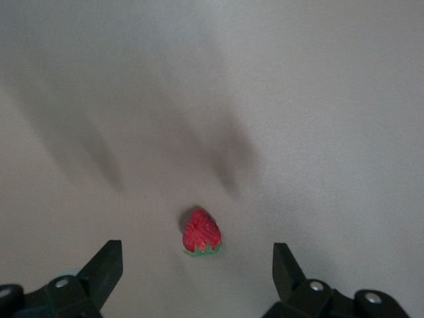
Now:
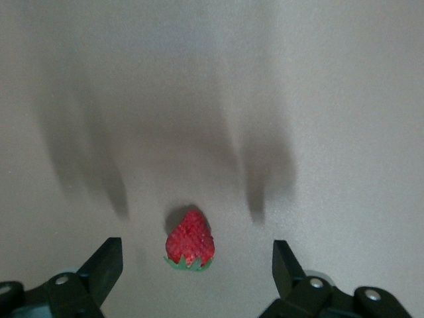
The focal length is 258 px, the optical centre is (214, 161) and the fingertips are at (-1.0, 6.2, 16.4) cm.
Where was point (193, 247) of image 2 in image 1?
[202, 236]
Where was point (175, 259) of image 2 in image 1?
[191, 249]
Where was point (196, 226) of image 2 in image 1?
[201, 220]
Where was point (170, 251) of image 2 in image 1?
[186, 244]
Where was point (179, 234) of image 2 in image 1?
[190, 230]
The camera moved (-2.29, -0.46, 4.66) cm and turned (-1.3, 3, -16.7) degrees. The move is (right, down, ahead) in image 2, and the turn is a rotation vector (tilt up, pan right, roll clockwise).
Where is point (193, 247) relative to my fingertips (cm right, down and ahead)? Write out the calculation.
In image 1: (202, 236)
Lens distortion: small
Without the rotation = (202, 236) rotated by (1.3, -3, 16.7) degrees = (168, 222)
Shift in x = 168 - 193 = -25 px
Pixels from centre = 168 - 214 = -46 px
Depth = (focal length · move right - pixels from centre · move ahead) / shift = (258 · (-2.29) - (-46) · 4.66) / (-25) = (-590.82 - (-214.36)) / (-25) = -376.46 / (-25) = 15.1 cm
Right of the camera = (x - centre x) · depth / focal length = (193 - 214) · 15.1 / 258 = -1.2 cm
Down from the camera = (y - centre y) · depth / focal length = (247 - 161) · 15.1 / 258 = 5.0 cm
Offset = (right, down, depth) - fingertips = (-1.2, 5.0, 15.1) - (-1.0, 6.2, 16.4) = (-0.2, -1.2, -1.3) cm
Between the fingers? maybe
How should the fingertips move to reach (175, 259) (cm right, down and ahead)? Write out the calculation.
In image 1: (191, 249)
Lens distortion: small
Without the rotation = (191, 249) rotated by (1.3, -3, 16.7) degrees = (154, 231)
Shift in y = 231 - 259 = -28 px
Pixels from centre = 231 - 161 = 70 px
Depth = (focal length · move down - pixels from centre · move ahead) / shift = (258 · (-0.46) - 70 · 4.66) / (-28) = (-118.68 - 326.2) / (-28) = -444.88 / (-28) = 15.9 cm
Right of the camera = (x - centre x) · depth / focal length = (175 - 214) · 15.9 / 258 = -2.4 cm
Down from the camera = (y - centre y) · depth / focal length = (259 - 161) · 15.9 / 258 = 6.0 cm
Offset = (right, down, depth) - fingertips = (-2.4, 6.0, 15.9) - (-1.0, 6.2, 16.4) = (-1.4, -0.2, -0.5) cm
Between the fingers? yes
